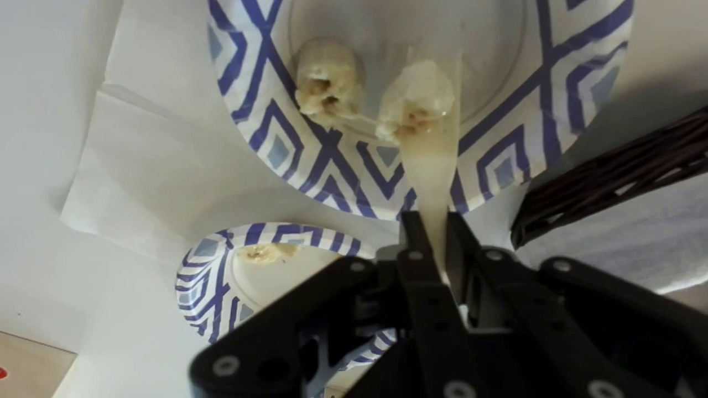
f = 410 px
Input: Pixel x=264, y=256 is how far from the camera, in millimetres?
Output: 250 millimetres from the camera.
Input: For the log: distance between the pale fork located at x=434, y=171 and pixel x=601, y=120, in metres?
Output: 0.095 metres
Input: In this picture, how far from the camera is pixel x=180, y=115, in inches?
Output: I'd estimate 8.1 inches.
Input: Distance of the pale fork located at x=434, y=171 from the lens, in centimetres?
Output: Maybe 16.9 centimetres.
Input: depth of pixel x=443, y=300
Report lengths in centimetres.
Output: Around 9.7 centimetres.
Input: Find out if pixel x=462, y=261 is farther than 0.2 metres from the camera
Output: nope
